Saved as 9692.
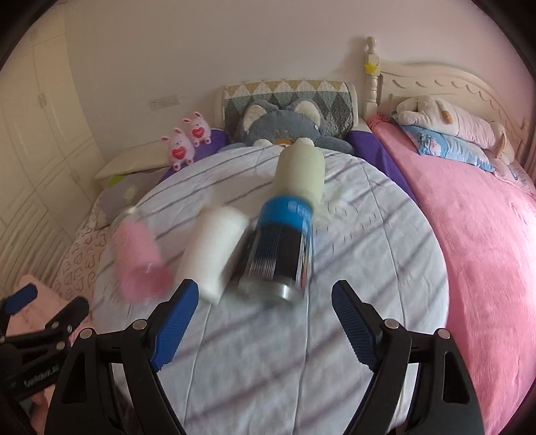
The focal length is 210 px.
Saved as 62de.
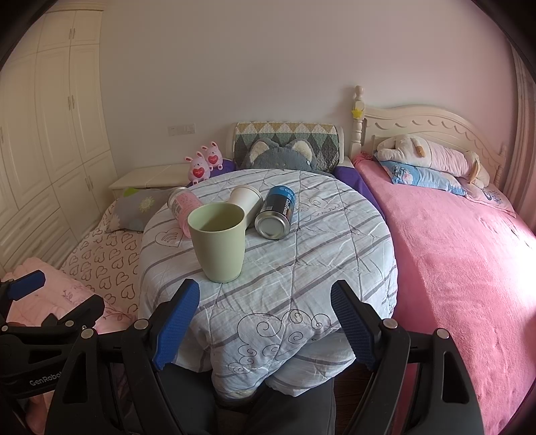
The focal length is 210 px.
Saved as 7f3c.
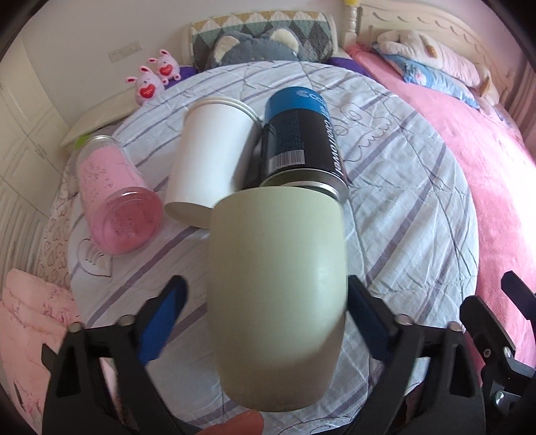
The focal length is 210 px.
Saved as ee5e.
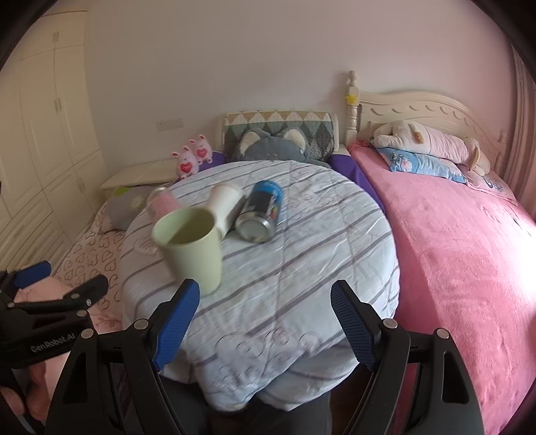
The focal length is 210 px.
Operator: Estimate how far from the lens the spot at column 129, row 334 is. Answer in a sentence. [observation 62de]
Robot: The spot at column 129, row 334 is at a depth of 2.5 in.
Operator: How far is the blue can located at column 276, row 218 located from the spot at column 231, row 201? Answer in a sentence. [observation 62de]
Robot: The distance from the blue can located at column 276, row 218 to the spot at column 231, row 201 is 4.1 in.
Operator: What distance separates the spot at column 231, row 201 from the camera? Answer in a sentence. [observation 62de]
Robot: The spot at column 231, row 201 is at a depth of 15.7 in.
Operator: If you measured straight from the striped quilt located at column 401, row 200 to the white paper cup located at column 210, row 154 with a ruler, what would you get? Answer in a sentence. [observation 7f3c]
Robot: The direct distance between the striped quilt located at column 401, row 200 and the white paper cup located at column 210, row 154 works out to 6.6 in.
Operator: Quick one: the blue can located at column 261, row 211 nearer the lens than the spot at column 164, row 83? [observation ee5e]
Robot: Yes.
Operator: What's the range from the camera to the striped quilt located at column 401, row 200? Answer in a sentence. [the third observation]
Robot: The image puts the striped quilt located at column 401, row 200 at a depth of 6.3 in.
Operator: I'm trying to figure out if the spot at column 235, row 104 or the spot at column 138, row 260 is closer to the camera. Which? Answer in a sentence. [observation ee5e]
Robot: From the camera's viewpoint, the closer of the spot at column 235, row 104 and the spot at column 138, row 260 is the spot at column 138, row 260.
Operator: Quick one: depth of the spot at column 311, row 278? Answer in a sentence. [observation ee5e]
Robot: The distance between the lens and the spot at column 311, row 278 is 10.5 in.
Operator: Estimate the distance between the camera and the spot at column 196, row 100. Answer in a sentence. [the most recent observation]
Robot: Measured from the camera, the spot at column 196, row 100 is 46.9 in away.
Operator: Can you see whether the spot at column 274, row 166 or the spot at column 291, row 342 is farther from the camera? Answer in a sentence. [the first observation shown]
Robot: Comparing how far the spot at column 274, row 166 and the spot at column 291, row 342 are from the camera, the farther is the spot at column 274, row 166.
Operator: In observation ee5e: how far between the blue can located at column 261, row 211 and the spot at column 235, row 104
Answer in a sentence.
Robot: Measured point to point, the blue can located at column 261, row 211 and the spot at column 235, row 104 are 48.0 in apart.
